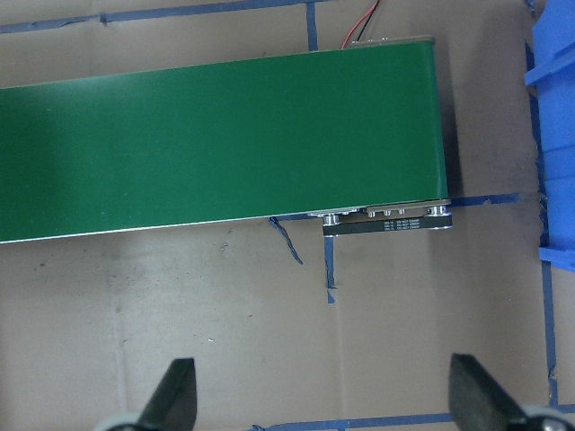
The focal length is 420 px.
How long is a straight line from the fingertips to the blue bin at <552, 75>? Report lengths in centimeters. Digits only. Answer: 39.9
